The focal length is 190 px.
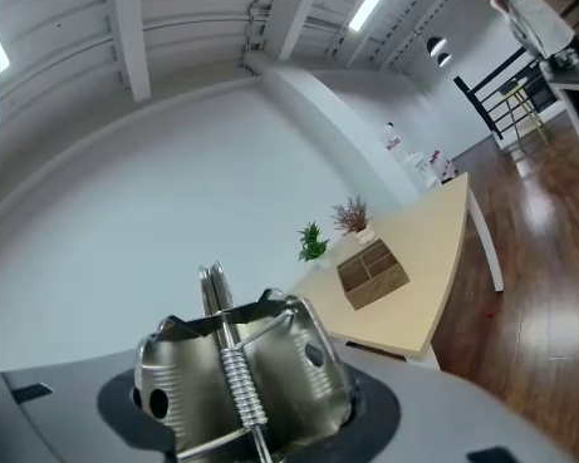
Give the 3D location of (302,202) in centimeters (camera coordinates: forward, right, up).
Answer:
(156.2, 10.4, 23.5)

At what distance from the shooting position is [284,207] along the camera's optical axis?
147.8 centimetres

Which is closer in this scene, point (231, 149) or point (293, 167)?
point (231, 149)

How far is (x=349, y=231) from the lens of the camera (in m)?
1.10

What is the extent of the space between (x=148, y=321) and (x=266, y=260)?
0.86 m

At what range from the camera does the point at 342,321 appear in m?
0.59

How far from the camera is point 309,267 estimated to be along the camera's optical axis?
1.41m

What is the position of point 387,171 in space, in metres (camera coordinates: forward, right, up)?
(1.796, 0.968, 0.588)

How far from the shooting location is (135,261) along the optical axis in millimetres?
924

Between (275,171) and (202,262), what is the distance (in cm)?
94.4

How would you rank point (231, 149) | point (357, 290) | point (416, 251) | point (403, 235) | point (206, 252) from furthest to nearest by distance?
point (231, 149)
point (206, 252)
point (403, 235)
point (416, 251)
point (357, 290)

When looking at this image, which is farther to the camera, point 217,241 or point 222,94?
point 222,94

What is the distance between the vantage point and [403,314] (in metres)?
0.44

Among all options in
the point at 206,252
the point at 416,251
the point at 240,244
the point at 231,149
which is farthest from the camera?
the point at 231,149

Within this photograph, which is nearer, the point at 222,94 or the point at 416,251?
the point at 416,251

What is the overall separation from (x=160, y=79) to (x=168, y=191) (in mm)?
1201

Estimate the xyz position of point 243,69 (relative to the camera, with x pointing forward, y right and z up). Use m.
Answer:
(1.719, -0.428, 1.805)

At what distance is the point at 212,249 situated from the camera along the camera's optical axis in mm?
1159

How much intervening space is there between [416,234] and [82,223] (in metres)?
1.90

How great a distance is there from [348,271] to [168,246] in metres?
1.04

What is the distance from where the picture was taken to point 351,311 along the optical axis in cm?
60.6

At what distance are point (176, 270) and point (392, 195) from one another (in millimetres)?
1888

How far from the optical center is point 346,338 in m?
0.52
